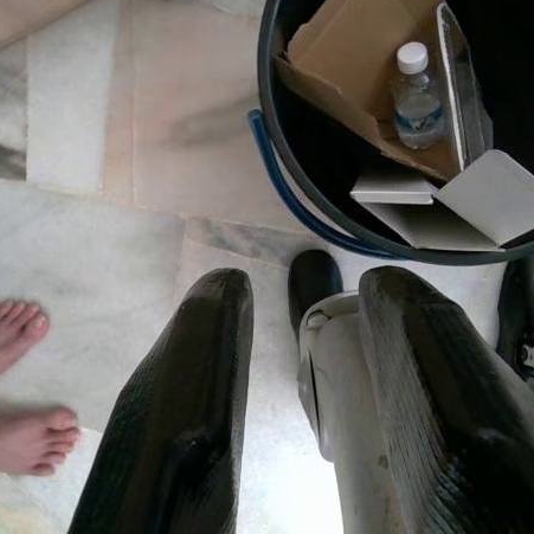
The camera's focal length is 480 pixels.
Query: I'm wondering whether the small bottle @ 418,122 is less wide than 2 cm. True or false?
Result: False
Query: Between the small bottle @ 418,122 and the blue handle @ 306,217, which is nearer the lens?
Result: blue handle
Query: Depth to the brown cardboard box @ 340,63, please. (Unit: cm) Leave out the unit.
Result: 45.7
